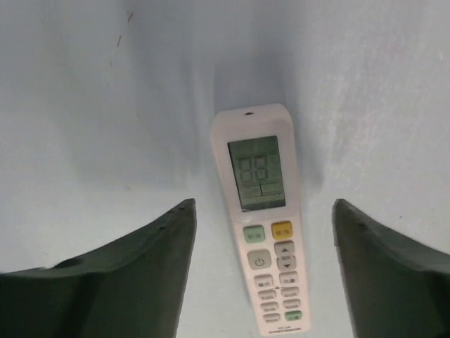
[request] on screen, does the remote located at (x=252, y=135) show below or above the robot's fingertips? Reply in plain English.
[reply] In the camera image, the remote located at (x=252, y=135) is above the robot's fingertips.
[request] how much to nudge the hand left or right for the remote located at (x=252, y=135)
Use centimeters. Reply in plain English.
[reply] Probably 0.5 centimetres left.
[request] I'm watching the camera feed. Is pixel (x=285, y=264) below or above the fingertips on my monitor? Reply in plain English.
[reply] In the image, pixel (x=285, y=264) is below the fingertips.
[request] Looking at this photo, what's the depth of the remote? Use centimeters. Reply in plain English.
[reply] 12.9 centimetres or so.
